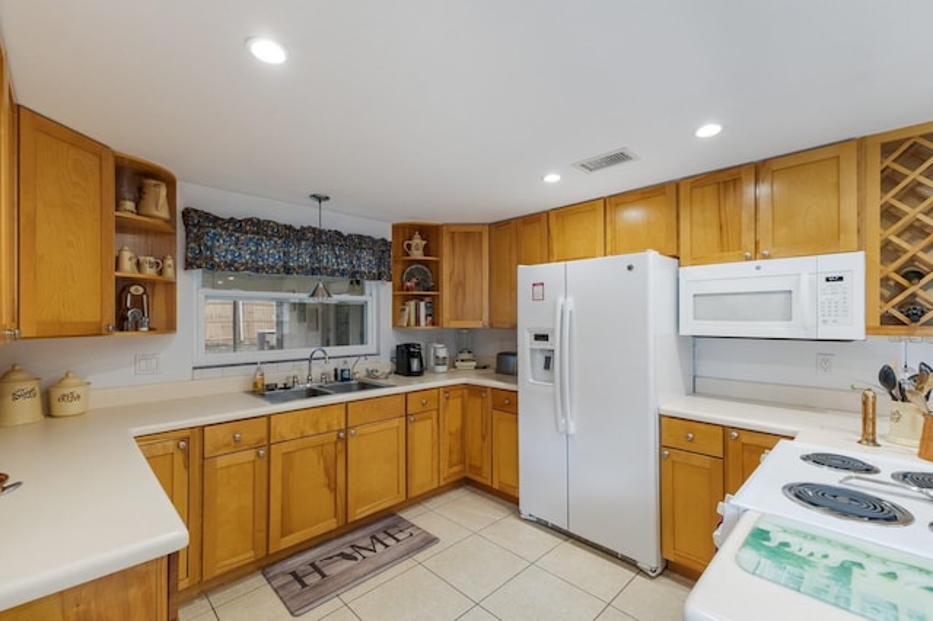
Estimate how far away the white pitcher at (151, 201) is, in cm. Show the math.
Endpoints: (153, 179), (153, 218)
True size ≈ 21.0 cm
Size in pixels = 218 - 179 = 39 px
Focal length ≈ 410 px
Distance = focal length · true size / size in pixels = 410 · 21.0 / 39 = 220.8 cm
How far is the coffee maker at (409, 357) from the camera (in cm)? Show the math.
Endpoints: (409, 342), (409, 376)
True size ≈ 28.3 cm
Size in pixels = 376 - 342 = 34 px
Distance = focal length · true size / size in pixels = 410 · 28.3 / 34 = 341.3 cm
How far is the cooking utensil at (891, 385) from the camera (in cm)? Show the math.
Endpoints: (882, 365), (902, 401)
True size ≈ 17.2 cm
Size in pixels = √((902 - 882)² + (401 - 365)²) = 41 px
Distance = focal length · true size / size in pixels = 410 · 17.2 / 41 = 172.0 cm
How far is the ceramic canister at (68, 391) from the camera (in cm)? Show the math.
Endpoints: (68, 371), (68, 416)
True size ≈ 22.3 cm
Size in pixels = 416 - 371 = 45 px
Distance = focal length · true size / size in pixels = 410 · 22.3 / 45 = 203.2 cm
